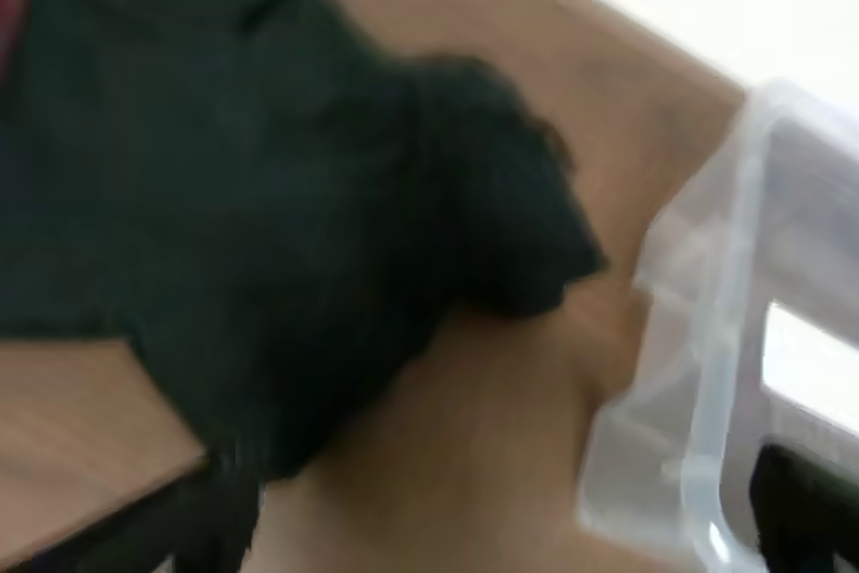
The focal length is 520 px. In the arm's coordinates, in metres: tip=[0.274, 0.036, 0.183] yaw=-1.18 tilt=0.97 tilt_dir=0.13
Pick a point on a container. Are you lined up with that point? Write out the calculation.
Container: at (820, 261)
Spot straight below the gripper: (354, 517)
Error right in the picture ≈ 0.316 m
Error up in the picture ≈ 0.180 m
Picture right, in the arm's axes = (cos(yaw), sin(yaw)) = (cos(-1.18), sin(-1.18)) = (0.381, -0.925)
Picture up, in the arm's axes = (-sin(yaw), cos(yaw)) = (0.925, 0.381)
Move = error right × picture right + error up × picture up = 0.316 × (0.381, -0.925) + 0.180 × (0.925, 0.381) = (0.287, -0.224) m
Target = tip + move = (0.274, 0.036) + (0.287, -0.224) = (0.561, -0.188) m
Distance to move = √(0.287² + (-0.224)²) = 0.364 m
Lined up (within 0.02 m)? 0.364 ≥ 0.02, so no
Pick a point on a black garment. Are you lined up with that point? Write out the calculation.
Black garment: at (264, 185)
Spot straight below the gripper: (354, 517)
Error right in the picture ≈ -0.068 m
Error up in the picture ≈ 0.145 m
Picture right, in the arm's axes = (cos(yaw), sin(yaw)) = (cos(-1.18), sin(-1.18)) = (0.381, -0.925)
Picture up, in the arm's axes = (-sin(yaw), cos(yaw)) = (0.925, 0.381)
Move = error right × picture right + error up × picture up = -0.068 × (0.381, -0.925) + 0.145 × (0.925, 0.381) = (0.108, 0.118) m
Target = tip + move = (0.274, 0.036) + (0.108, 0.118) = (0.382, 0.154) m
Distance to move = √(0.108² + 0.118²) = 0.160 m
Lined up (within 0.02 m)? 0.160 ≥ 0.02, so no
